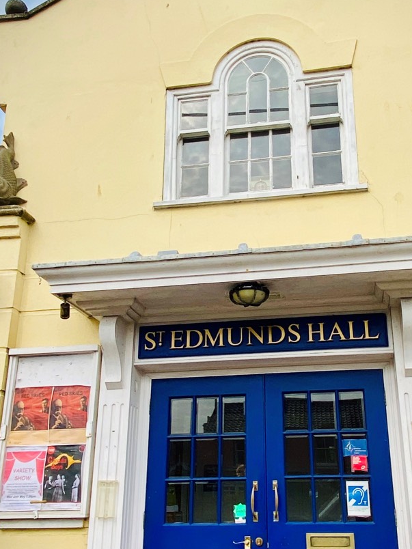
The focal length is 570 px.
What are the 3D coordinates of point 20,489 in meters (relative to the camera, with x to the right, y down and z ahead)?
(-1.59, 1.86, 4.99)

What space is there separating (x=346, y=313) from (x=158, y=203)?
2082mm

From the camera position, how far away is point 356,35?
226 inches

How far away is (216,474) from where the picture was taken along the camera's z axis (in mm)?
4897

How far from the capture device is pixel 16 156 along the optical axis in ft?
20.6

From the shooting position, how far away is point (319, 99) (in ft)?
18.9

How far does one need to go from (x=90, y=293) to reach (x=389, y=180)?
9.39 feet

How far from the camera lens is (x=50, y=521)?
16.0 feet

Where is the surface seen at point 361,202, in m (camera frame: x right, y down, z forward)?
(1.43, -0.66, 5.19)

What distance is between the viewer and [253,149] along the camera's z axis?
582 centimetres

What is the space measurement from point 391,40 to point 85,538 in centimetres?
540

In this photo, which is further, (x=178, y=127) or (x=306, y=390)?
(x=178, y=127)

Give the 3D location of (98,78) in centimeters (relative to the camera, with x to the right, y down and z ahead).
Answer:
(-114, -210, 634)

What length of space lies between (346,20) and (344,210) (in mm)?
2087

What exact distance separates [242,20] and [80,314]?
11.5ft

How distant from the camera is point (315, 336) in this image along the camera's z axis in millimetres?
4891

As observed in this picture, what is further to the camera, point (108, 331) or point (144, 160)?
point (144, 160)

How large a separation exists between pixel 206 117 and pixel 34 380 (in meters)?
3.12

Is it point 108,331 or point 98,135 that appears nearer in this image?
point 108,331

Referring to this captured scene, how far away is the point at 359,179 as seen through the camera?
17.3ft

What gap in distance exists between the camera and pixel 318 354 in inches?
190
